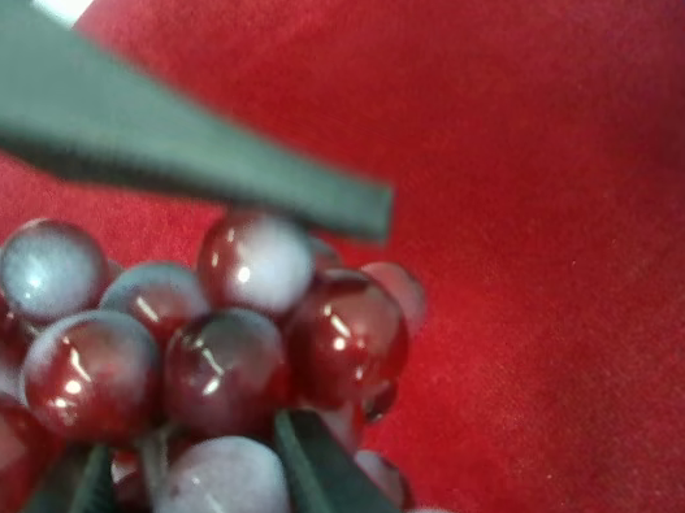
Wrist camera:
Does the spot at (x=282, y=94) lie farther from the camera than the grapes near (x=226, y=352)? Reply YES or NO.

YES

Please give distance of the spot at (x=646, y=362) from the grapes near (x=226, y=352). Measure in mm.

330 mm

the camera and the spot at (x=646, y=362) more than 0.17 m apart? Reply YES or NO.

YES

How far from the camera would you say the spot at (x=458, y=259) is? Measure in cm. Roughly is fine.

46 cm

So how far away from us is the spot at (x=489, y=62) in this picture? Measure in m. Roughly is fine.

0.50 m

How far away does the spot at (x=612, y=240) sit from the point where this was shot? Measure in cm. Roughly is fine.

42 cm

